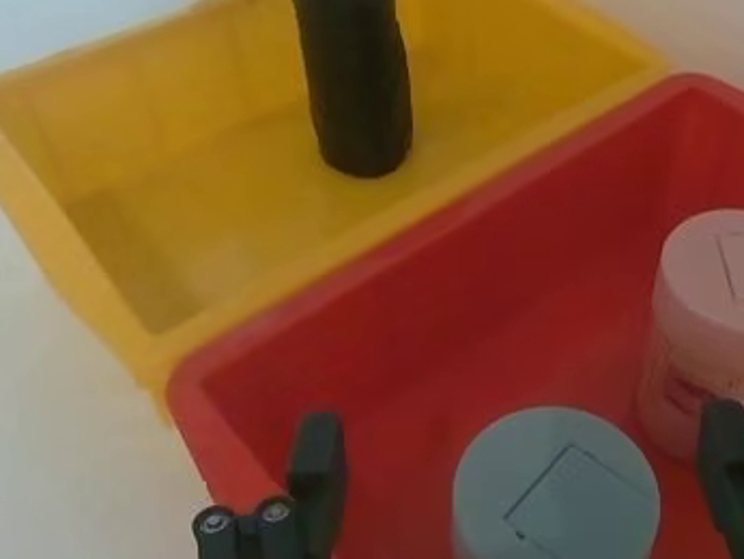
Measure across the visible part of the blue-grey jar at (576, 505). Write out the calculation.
Actual span ≈ 4.9 cm
Edges: (452, 505), (661, 505)
Span in pixels = 661 − 452 = 209 px
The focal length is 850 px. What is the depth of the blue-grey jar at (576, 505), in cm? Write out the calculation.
Depth = focal length × actual span / span in pixels = 850 × 4.9 / 209 = 19.9 cm
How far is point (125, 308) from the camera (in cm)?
25.8
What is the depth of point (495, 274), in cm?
31.7
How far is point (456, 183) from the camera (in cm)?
30.0
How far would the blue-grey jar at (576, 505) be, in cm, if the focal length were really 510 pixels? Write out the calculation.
Depth = focal length × actual span / span in pixels = 510 × 4.9 / 209 = 12.0 cm
